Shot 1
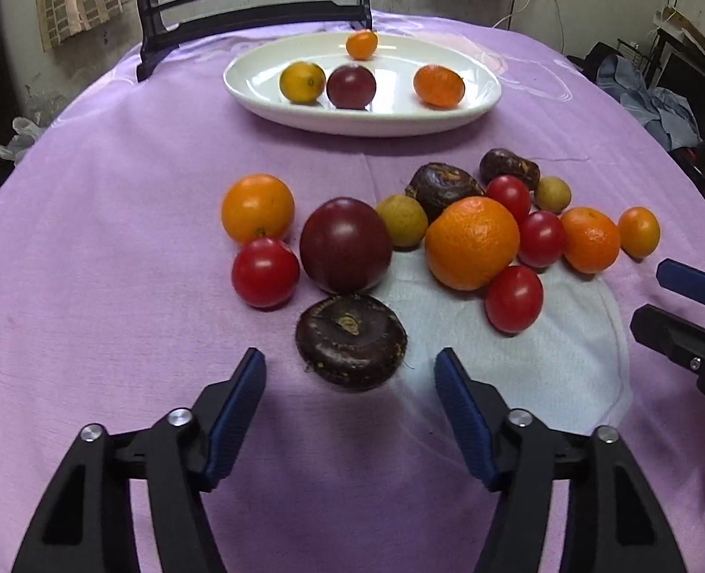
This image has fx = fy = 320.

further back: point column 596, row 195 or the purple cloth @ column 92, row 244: point column 596, row 195
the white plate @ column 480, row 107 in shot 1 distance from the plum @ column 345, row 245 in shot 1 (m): 0.157
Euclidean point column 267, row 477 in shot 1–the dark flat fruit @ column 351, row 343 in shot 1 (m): 0.062
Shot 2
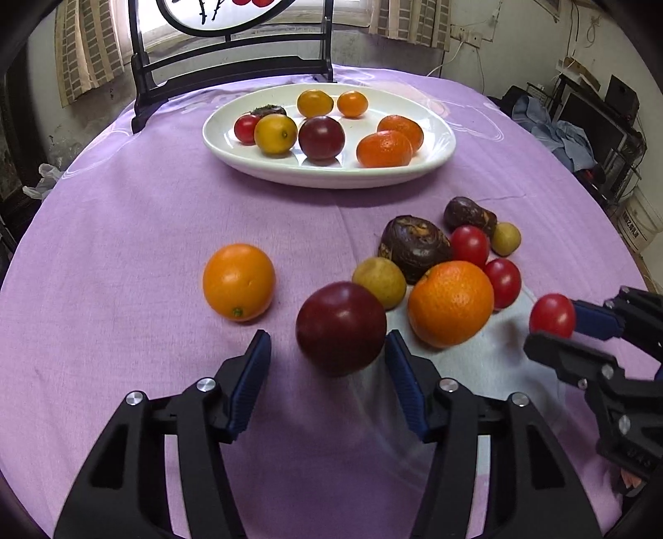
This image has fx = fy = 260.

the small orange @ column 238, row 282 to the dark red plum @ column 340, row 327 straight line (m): 0.049
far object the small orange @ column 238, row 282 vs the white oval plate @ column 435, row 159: white oval plate
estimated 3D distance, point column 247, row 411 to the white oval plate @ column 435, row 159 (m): 0.194
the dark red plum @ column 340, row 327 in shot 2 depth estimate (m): 0.096
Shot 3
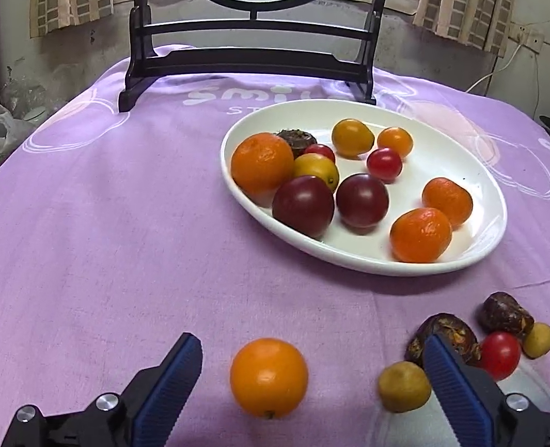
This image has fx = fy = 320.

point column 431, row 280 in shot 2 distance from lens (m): 0.108
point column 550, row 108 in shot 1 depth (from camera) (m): 0.284
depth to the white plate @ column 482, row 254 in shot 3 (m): 0.177
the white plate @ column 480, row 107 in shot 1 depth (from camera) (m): 0.189
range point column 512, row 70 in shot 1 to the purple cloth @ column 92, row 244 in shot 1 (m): 0.509
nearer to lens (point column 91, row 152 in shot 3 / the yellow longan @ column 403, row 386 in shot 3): yellow longan @ column 403, row 386 in shot 3
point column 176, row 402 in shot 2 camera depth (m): 0.068
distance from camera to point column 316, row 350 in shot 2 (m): 0.099
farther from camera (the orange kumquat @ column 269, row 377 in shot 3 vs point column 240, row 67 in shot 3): point column 240, row 67 in shot 3
